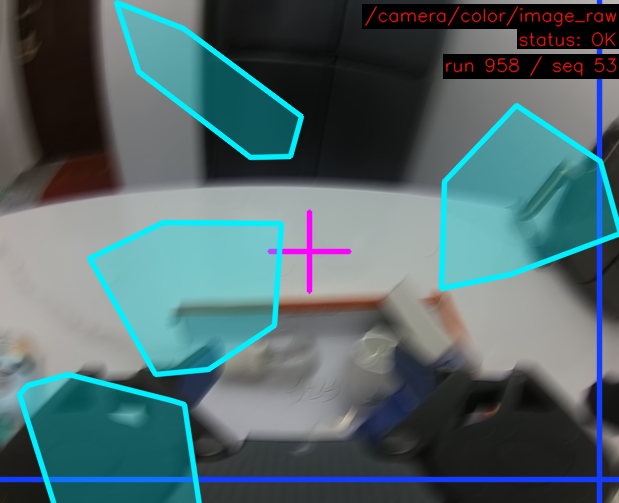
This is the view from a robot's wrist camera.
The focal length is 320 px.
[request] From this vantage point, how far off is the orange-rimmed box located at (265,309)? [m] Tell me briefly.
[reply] Roughly 0.241 m.
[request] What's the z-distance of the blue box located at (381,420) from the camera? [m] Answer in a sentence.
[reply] It's 0.170 m away.
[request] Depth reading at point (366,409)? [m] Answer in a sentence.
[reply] It's about 0.215 m away.
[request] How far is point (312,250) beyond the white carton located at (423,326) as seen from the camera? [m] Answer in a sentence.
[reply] Point (312,250) sits 0.148 m further back.
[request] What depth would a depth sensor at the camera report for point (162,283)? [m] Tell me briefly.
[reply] Close to 0.296 m.
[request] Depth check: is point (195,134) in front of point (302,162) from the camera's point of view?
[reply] yes
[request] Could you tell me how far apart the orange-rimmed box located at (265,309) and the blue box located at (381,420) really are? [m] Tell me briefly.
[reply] Approximately 0.119 m.
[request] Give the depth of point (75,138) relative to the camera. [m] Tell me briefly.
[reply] Depth: 1.658 m.
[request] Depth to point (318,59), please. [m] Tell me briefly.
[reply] About 0.968 m.
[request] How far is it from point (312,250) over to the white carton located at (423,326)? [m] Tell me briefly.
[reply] Straight line: 0.175 m.
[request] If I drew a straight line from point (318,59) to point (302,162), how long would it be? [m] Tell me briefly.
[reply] 0.430 m
